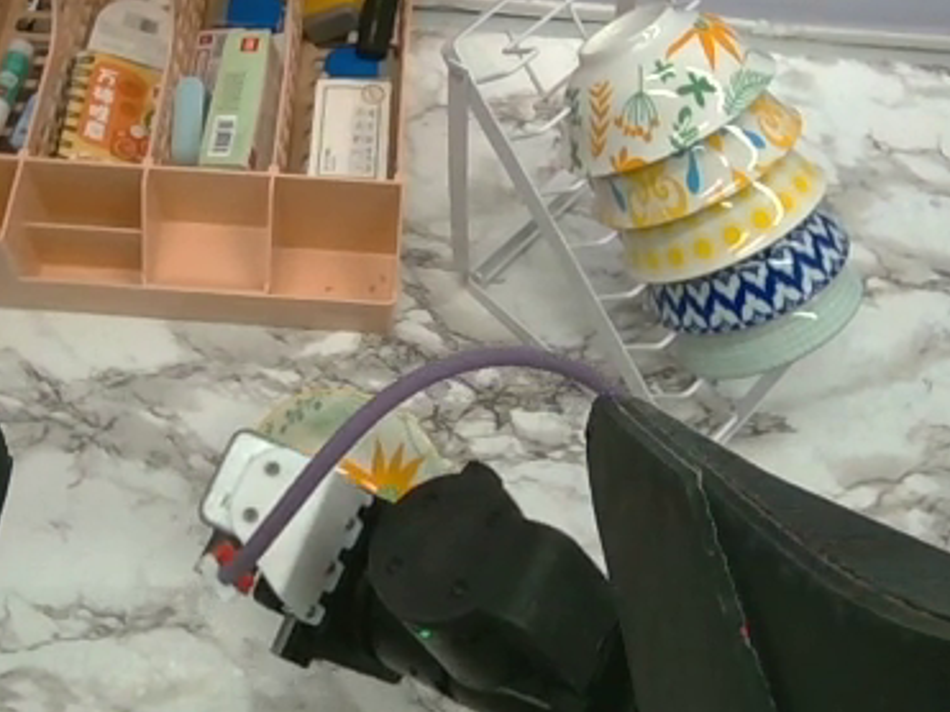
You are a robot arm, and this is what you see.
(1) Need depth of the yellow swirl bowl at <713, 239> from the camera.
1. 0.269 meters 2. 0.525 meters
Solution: 2
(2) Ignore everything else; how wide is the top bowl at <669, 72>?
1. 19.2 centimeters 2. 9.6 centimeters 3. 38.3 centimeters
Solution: 2
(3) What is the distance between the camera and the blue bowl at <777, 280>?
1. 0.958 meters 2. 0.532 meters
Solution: 2
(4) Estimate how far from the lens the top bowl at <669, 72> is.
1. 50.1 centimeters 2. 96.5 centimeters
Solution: 1
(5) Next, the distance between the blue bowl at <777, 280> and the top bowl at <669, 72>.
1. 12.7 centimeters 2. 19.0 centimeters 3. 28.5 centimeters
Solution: 1
